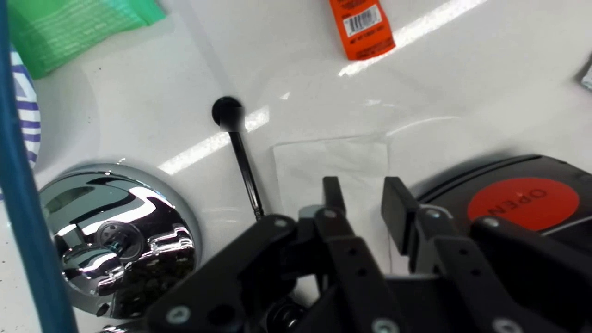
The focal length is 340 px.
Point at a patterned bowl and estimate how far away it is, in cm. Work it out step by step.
Pixel: (29, 114)
Edges: (17, 51), (37, 156)
Apparent size = √((37 − 17)² + (156 − 51)²) = 107 px
True size ≈ 6.1 cm
Depth = focal length × true size ÷ apparent size = 340 × 6.1 ÷ 107 = 19.4 cm
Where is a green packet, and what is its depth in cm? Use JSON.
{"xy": [58, 27], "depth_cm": 20.0}
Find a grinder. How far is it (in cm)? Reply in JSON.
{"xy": [531, 190], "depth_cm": 18.3}
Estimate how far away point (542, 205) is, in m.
0.17
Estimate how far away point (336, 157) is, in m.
0.24
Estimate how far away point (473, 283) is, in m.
0.09
